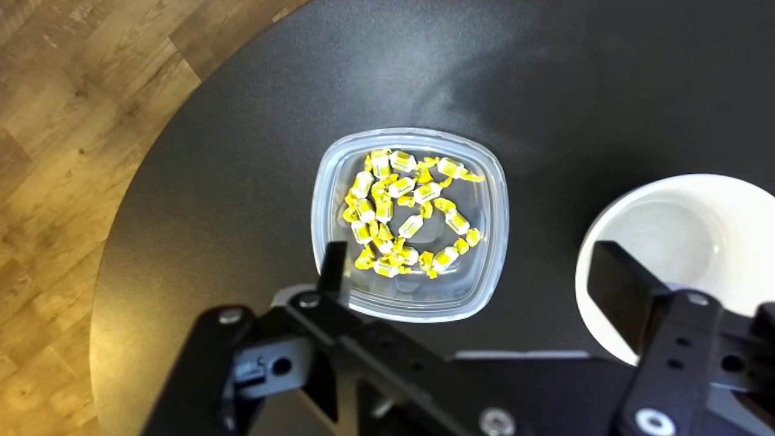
Q1. need width of the container at (x=413, y=298)
In cm, please. Roughly is fine.
A1. about 18 cm

Q2. What distance is there between the container at (x=413, y=298) and the round white bowl at (x=690, y=223)? In cm, please. Roughly is fine.
A2. about 26 cm

Q3. What distance is the round white bowl at (x=690, y=223) from the camera at? In cm, please. Roughly is fine.
A3. about 39 cm

